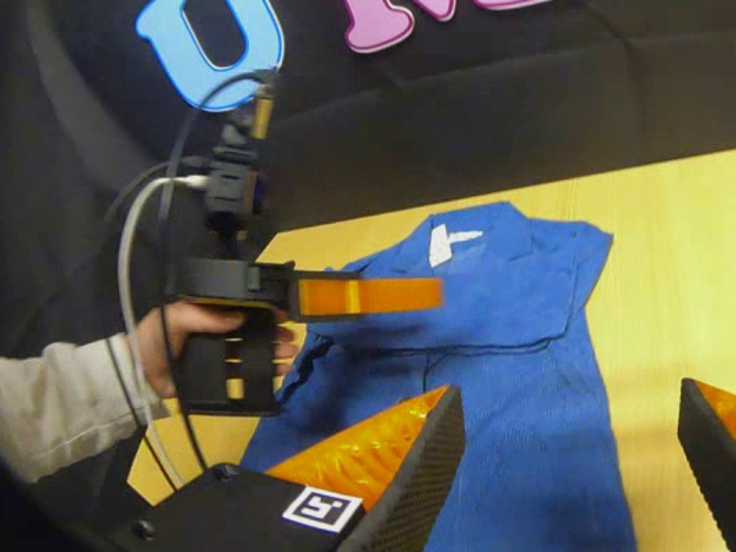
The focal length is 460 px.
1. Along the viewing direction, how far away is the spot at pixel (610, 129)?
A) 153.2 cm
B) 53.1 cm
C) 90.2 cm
B
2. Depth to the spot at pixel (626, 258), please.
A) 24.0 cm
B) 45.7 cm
B
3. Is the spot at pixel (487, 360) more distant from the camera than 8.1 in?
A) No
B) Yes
B
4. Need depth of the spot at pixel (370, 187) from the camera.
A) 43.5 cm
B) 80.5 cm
B
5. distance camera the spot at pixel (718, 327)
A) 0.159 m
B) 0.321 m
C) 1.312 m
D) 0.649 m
B
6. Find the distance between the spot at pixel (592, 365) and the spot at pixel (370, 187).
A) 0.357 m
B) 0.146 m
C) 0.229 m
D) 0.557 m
D
